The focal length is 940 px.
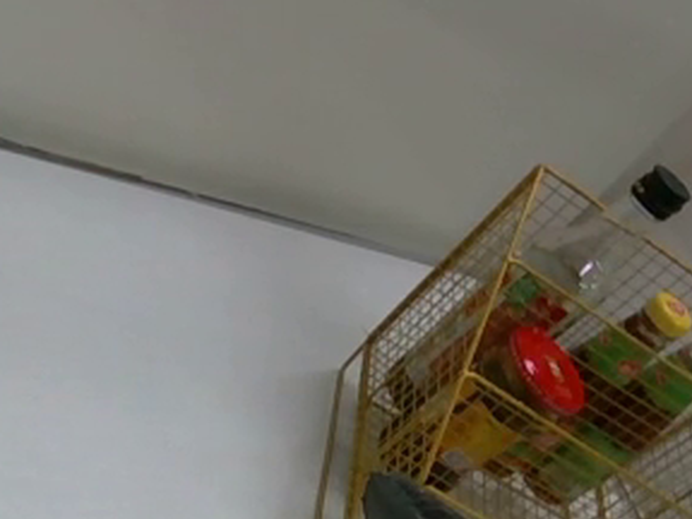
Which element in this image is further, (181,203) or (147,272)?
(181,203)

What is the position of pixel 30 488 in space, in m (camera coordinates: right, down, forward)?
(-0.186, 0.134, 0.524)

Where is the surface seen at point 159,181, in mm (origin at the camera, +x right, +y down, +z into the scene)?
(-169, -70, 849)

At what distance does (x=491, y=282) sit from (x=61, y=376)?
0.292 m

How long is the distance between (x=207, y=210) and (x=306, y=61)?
0.493 ft

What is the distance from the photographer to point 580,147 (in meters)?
1.024

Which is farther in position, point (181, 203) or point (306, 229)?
point (306, 229)

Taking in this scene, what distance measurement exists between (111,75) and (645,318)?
17.23 inches

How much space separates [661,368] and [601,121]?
38.3cm

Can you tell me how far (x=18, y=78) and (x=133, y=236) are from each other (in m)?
0.150

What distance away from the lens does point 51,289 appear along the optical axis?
65.0cm

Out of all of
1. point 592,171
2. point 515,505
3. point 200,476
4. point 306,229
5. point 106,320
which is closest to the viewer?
point 200,476

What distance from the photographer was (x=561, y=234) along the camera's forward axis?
68.1 cm

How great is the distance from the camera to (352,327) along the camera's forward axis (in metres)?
0.850

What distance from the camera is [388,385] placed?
2.372ft

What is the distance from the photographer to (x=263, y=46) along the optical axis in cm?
78.8

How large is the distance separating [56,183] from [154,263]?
0.100 metres

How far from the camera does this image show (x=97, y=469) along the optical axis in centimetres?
56.6

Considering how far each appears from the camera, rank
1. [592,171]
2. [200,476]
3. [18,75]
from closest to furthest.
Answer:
[200,476] → [18,75] → [592,171]

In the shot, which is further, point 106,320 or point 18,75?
point 18,75

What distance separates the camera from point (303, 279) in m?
0.855

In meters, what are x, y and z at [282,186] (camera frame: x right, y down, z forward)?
(-0.063, -0.068, 0.911)

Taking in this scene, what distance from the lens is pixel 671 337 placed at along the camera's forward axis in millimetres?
670
